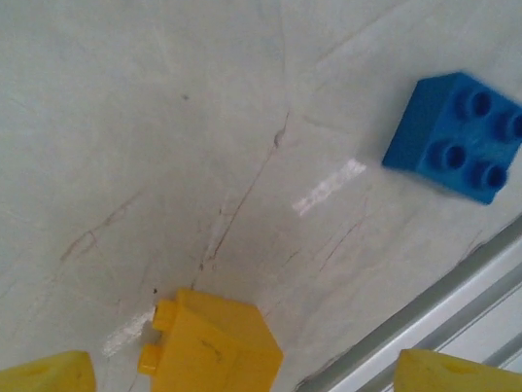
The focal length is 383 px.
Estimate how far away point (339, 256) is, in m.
0.136
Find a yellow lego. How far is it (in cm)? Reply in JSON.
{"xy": [212, 364], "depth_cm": 10.6}
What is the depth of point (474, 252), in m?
0.148
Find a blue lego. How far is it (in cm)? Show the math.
Pixel: (460, 137)
Edges: (405, 110), (513, 159)
Size in the image = sqrt((513 - 405)**2 + (159 - 110)**2) = 119 px
Physical size ~ 3.6 cm
Distance from the camera = focal length * physical size / size in the image = 383 * 3.6 / 119 = 11.6 cm
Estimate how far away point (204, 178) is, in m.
0.120
